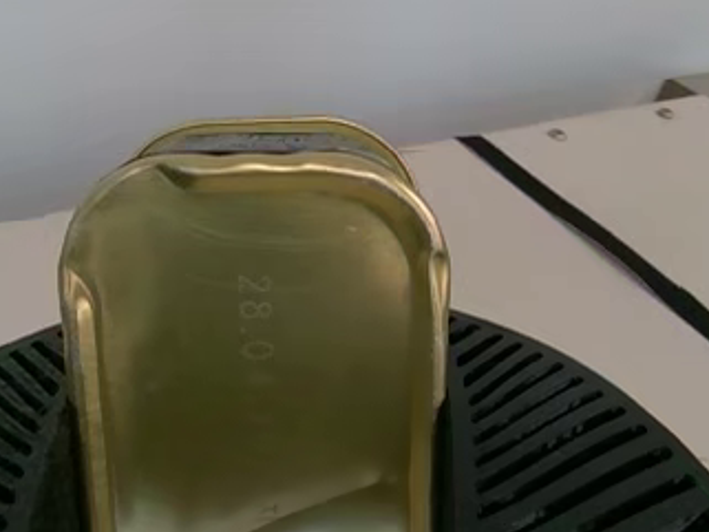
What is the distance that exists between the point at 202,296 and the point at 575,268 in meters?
0.483

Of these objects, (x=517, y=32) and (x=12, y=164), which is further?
(x=517, y=32)

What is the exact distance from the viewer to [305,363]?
0.107m

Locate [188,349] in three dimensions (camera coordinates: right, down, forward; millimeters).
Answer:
(-20, 10, 106)

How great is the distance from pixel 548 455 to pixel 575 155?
61.8 centimetres

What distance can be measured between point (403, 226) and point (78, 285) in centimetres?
4.0

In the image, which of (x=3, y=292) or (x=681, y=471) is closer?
(x=681, y=471)

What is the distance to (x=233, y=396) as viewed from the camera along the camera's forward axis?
10.7 cm

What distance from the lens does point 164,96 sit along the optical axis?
0.540m

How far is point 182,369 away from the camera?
106mm

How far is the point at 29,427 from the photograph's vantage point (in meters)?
0.104

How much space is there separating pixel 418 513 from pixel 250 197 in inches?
1.82

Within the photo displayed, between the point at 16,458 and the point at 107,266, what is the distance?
25mm

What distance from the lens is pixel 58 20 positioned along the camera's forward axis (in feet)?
1.548

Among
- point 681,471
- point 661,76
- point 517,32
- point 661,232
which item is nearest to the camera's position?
point 681,471

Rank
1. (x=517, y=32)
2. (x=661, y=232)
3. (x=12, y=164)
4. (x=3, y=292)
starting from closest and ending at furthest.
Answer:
(x=3, y=292), (x=12, y=164), (x=661, y=232), (x=517, y=32)

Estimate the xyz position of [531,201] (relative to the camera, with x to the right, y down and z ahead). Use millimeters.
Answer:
(124, -45, 616)

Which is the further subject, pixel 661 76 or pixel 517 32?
pixel 661 76

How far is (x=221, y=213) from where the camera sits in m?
0.102

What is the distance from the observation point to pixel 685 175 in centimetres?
70.4

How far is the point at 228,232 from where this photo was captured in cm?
10.3

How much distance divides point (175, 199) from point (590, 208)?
22.12 inches

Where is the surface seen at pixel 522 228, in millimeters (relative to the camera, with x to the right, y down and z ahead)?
(112, -25, 587)
